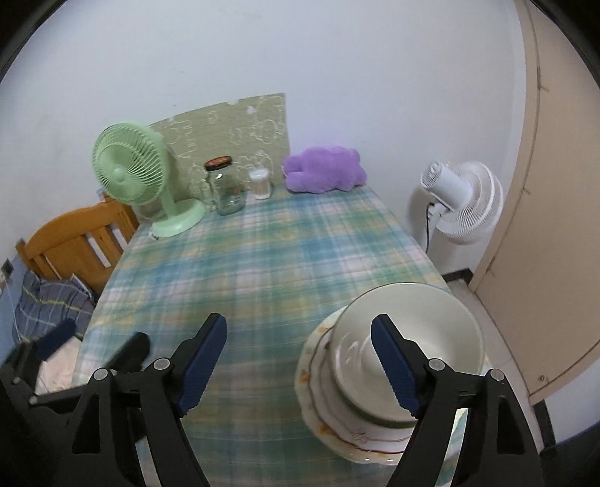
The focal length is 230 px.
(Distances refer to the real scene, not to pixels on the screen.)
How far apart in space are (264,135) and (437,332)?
0.608 meters

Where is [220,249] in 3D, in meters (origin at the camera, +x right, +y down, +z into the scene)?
(-0.161, -0.015, 0.464)

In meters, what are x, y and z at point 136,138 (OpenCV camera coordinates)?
(-0.317, -0.231, 0.328)

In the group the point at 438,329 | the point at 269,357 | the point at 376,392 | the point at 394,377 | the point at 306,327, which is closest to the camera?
the point at 394,377

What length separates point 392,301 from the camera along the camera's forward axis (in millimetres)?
192

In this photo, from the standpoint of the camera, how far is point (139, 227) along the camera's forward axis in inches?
23.05

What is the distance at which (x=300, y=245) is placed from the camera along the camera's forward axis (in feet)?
1.479

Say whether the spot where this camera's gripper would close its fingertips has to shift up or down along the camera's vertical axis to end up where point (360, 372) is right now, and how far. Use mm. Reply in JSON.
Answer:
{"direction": "down", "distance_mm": 51}

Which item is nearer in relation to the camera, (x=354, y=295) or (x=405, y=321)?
(x=405, y=321)

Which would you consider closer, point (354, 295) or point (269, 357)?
point (269, 357)

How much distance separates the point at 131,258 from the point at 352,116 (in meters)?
0.710

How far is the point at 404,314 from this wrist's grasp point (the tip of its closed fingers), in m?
0.113

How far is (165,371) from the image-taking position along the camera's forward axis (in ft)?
0.216

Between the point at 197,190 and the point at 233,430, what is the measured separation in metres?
0.640

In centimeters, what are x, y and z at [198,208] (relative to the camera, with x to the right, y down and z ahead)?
(-27.2, -13.0, 58.0)

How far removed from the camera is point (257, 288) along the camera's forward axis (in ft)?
1.234

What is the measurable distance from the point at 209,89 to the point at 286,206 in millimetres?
391

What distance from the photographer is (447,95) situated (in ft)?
1.658

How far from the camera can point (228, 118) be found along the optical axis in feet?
1.719

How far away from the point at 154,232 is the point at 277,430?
1.777 feet

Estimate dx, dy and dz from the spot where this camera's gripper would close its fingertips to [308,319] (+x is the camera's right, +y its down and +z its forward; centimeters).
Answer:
(1.4, 5.5, 19.5)

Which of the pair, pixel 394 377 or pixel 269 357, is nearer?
pixel 394 377

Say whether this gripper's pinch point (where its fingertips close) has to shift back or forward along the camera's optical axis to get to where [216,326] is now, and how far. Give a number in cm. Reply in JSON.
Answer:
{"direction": "back", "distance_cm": 2.9}

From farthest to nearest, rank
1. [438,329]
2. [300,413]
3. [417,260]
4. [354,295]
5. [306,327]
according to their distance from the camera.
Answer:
1. [417,260]
2. [354,295]
3. [306,327]
4. [300,413]
5. [438,329]

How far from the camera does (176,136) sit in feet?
1.712

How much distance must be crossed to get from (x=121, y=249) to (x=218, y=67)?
0.724 meters

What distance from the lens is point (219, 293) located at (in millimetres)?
374
